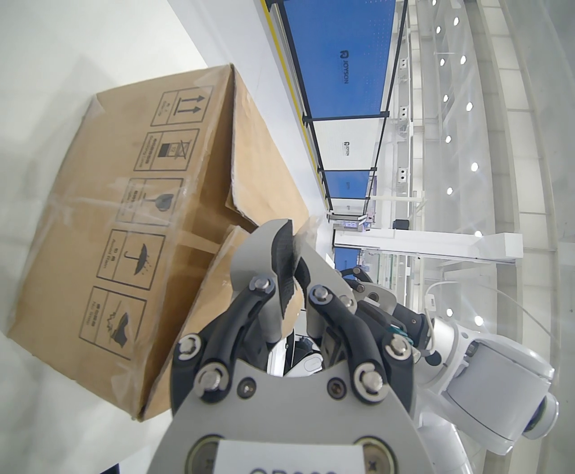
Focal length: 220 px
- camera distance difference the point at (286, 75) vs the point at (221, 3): 103 cm.
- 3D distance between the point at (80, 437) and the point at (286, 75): 277 cm.
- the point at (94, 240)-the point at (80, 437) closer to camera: The point at (94, 240).
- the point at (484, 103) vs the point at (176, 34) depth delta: 463 cm.
